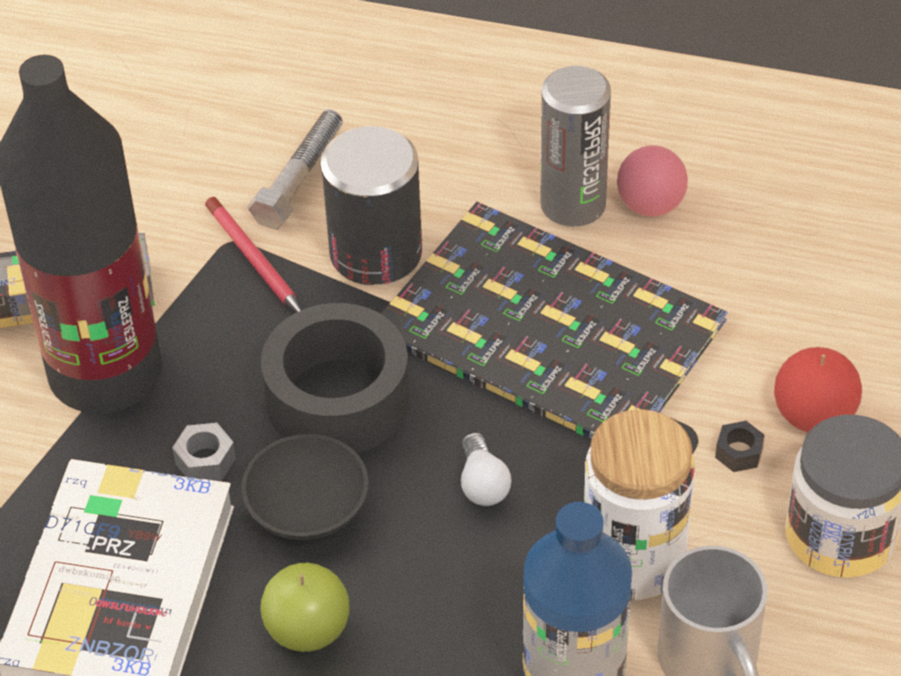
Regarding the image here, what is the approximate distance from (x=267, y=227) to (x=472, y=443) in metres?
0.292

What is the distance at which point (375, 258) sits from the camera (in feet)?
5.875

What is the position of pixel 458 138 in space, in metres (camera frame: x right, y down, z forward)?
(0.007, -0.166, 1.924)

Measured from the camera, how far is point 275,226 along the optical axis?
1.856 m

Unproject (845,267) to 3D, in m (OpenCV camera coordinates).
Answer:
(0.311, -0.056, 1.823)

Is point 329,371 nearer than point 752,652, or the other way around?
point 752,652

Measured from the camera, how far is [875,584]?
1629 millimetres

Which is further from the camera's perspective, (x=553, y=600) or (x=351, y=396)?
(x=351, y=396)

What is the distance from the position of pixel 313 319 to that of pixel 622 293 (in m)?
0.245

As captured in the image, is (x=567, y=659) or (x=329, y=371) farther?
(x=329, y=371)

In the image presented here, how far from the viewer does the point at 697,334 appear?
176.8cm

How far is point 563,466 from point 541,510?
4.4 centimetres

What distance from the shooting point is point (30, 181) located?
1.563 meters

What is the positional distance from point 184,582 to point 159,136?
0.473 meters

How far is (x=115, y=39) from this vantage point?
6.602ft

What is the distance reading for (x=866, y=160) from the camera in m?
1.898

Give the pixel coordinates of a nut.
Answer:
[739, 436]

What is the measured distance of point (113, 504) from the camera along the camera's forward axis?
1.652 m

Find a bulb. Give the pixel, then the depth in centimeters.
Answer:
(483,473), 165.5 centimeters
